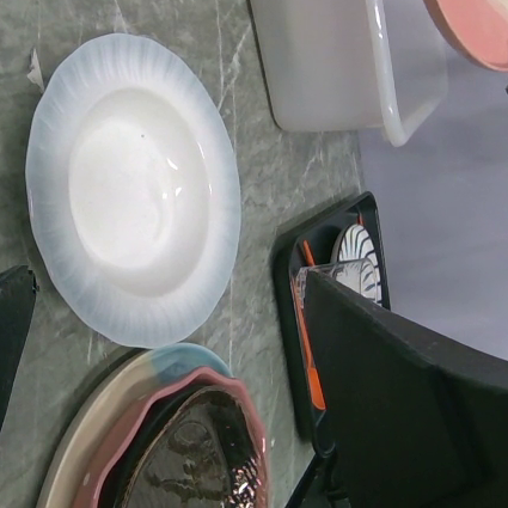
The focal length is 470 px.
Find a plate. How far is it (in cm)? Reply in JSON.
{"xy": [134, 178], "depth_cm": 30.2}
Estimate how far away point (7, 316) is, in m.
0.127
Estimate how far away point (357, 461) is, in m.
0.101
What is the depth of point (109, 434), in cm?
26.3
